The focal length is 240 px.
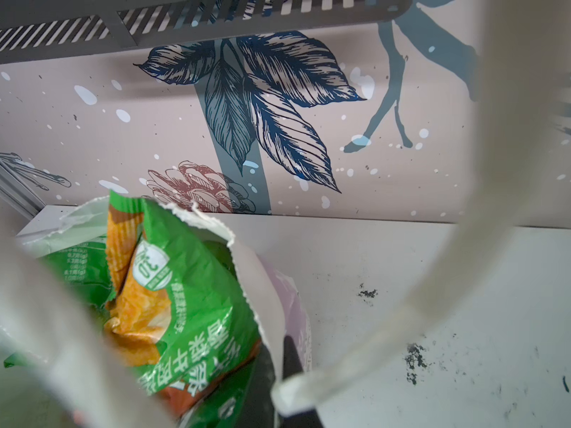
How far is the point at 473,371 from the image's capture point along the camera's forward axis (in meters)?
0.30

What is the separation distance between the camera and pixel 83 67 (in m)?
0.36

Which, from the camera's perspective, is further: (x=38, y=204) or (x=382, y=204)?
(x=38, y=204)

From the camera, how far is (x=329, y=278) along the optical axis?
39.8cm

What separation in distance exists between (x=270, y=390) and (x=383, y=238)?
0.41 m

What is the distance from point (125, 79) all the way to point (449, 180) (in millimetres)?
543

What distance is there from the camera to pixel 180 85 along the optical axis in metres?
0.36

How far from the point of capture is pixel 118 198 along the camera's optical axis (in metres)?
0.09

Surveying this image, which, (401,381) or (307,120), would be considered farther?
(307,120)

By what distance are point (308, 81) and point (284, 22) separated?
178 mm

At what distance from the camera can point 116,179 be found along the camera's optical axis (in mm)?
520

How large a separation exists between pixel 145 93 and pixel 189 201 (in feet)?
0.73

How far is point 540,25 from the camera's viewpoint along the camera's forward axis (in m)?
0.26

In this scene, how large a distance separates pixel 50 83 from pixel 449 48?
0.59 metres

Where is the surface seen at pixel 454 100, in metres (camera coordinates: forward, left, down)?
(0.321, -0.221, -0.140)

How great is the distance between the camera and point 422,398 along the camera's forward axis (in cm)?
29.2

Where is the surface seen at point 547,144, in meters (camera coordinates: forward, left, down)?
(0.335, -0.354, -0.088)

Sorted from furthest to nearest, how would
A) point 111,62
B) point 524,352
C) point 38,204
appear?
point 38,204 → point 111,62 → point 524,352

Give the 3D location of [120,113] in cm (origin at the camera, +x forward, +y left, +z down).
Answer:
(40.7, 28.9, -16.4)

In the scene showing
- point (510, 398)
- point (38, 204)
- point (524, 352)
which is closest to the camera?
point (510, 398)

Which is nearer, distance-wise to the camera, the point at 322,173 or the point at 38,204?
the point at 322,173

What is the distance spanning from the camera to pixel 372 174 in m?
0.42

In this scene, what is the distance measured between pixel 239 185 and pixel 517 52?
424 millimetres
